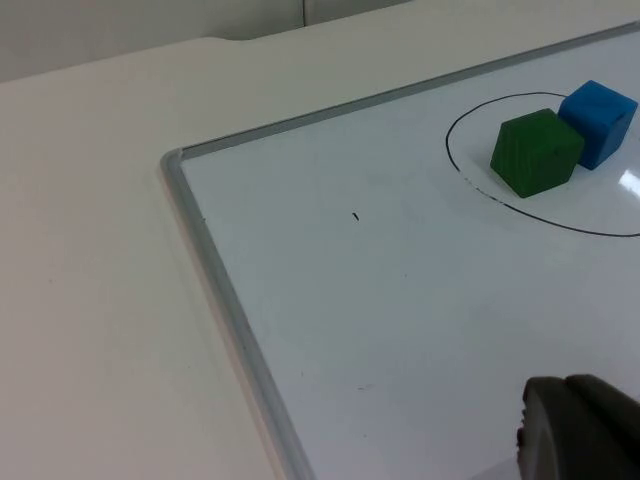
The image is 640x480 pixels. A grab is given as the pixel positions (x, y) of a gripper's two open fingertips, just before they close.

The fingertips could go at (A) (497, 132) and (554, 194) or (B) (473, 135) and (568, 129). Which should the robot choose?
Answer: A

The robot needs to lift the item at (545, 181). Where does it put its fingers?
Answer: [[487, 146], [584, 171]]

